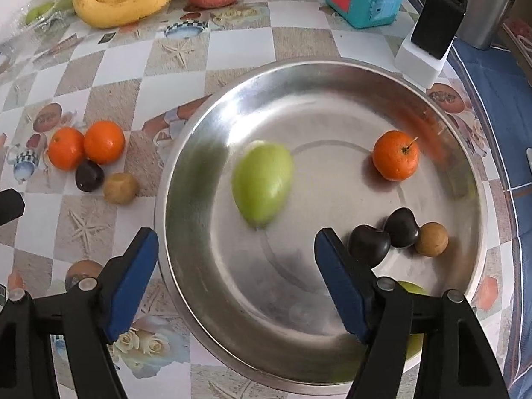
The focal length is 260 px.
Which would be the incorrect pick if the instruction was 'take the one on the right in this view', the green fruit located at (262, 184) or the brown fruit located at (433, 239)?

the green fruit

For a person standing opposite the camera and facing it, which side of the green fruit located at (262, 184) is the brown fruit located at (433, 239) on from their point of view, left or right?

left

